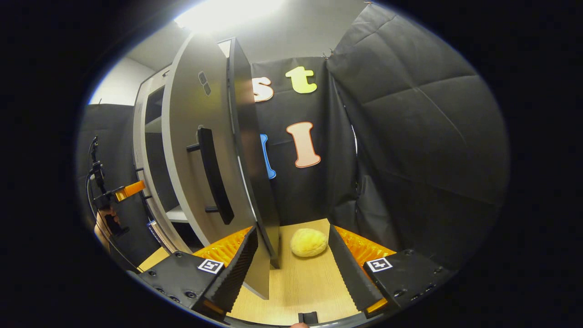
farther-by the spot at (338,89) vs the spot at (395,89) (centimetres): 45.7
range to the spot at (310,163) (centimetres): 93.4
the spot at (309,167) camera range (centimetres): 93.7
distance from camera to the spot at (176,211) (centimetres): 48.2
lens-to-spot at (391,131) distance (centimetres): 47.8
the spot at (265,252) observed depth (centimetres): 40.3
